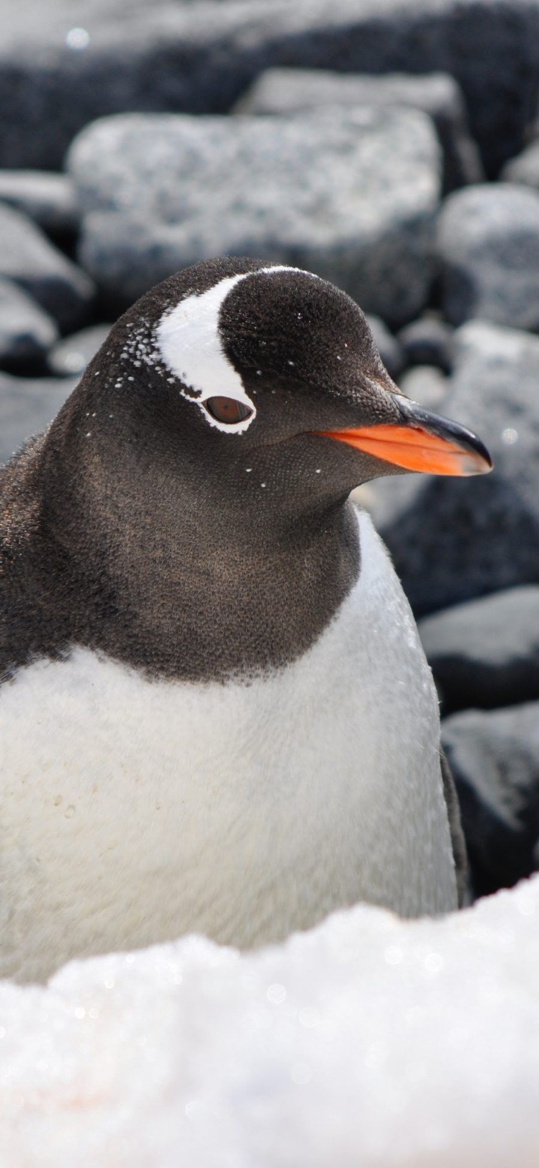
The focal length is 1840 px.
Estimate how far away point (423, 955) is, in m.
0.518
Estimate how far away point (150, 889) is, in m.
0.865
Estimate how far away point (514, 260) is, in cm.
201.0
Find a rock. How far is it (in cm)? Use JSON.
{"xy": [262, 199], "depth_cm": 197.9}
